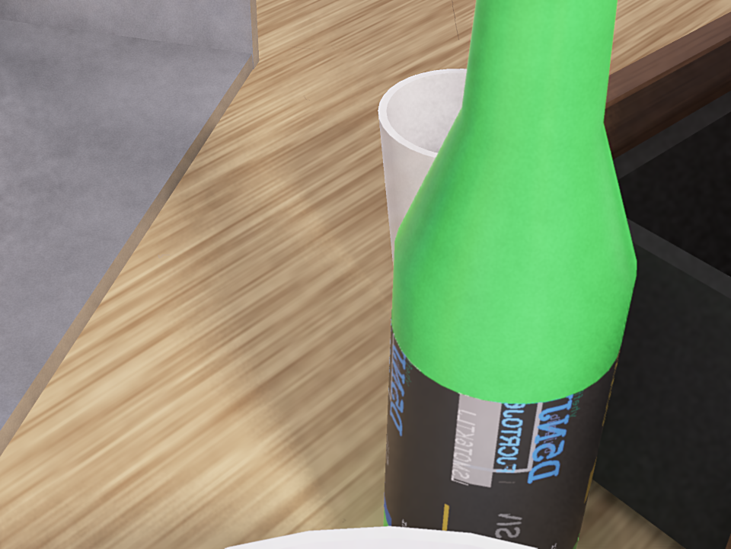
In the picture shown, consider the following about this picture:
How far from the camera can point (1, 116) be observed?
0.564 metres

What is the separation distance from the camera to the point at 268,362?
445mm

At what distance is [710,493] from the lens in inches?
13.66

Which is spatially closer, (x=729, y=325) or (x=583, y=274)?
(x=583, y=274)

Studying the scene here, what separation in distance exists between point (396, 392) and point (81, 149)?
0.979 feet

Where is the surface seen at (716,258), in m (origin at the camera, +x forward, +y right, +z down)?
(0.441, 0.138, -0.006)

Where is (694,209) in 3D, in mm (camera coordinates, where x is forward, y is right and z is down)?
(402, 117, -23)

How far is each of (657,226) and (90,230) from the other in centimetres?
24.5

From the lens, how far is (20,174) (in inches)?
20.69

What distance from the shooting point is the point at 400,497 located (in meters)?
0.317

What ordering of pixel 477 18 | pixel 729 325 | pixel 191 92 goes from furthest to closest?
pixel 191 92 → pixel 729 325 → pixel 477 18

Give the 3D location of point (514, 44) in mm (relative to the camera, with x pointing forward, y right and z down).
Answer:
(229, 30, -47)

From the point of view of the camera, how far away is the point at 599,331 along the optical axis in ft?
0.868

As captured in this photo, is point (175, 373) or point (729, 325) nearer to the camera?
point (729, 325)

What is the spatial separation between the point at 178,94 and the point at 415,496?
0.333 metres

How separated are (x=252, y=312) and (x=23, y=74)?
0.222 metres

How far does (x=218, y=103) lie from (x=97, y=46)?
0.304 ft

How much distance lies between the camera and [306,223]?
515mm

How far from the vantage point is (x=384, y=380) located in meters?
0.439

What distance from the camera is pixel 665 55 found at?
36.4 centimetres

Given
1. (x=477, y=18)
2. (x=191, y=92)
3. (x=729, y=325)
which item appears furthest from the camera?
(x=191, y=92)

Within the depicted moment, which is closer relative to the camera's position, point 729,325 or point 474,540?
point 474,540

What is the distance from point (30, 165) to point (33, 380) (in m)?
0.146
